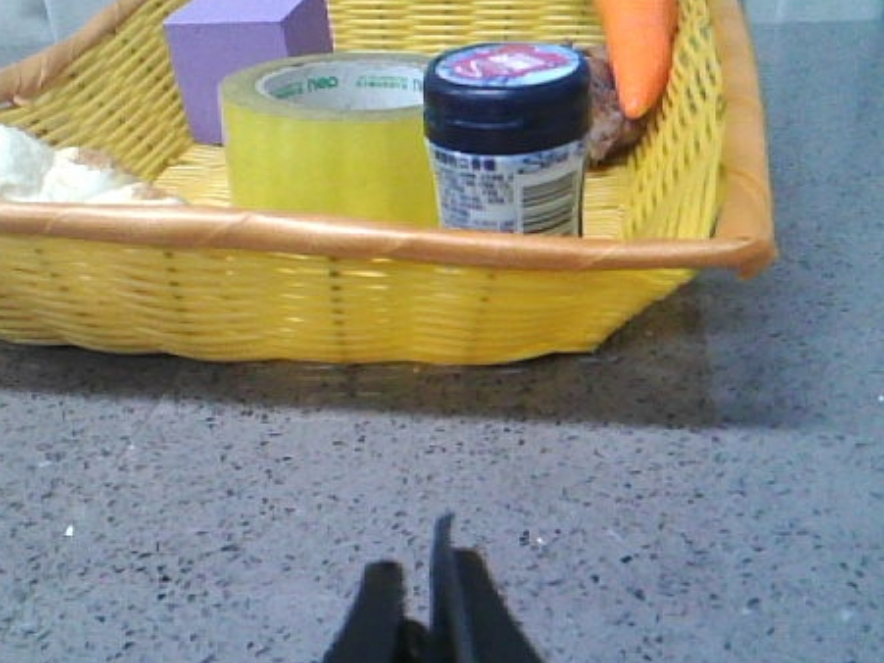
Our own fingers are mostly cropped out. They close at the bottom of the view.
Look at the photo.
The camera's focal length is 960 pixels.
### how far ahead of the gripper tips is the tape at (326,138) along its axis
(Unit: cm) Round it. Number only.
24

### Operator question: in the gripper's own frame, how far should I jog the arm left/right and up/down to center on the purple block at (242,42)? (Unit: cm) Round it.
8 left / 5 up

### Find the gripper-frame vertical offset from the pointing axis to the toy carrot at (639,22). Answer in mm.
63 up

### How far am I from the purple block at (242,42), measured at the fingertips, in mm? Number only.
380

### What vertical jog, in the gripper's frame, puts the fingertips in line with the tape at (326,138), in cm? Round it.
3 up

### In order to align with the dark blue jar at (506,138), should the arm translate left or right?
right

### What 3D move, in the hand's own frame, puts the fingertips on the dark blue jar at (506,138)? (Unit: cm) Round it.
2 right / 4 up / 17 forward

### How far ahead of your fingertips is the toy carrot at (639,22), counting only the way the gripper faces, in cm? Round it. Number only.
36

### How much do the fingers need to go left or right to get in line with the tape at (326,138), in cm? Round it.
3 left

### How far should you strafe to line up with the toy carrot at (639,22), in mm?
97 right

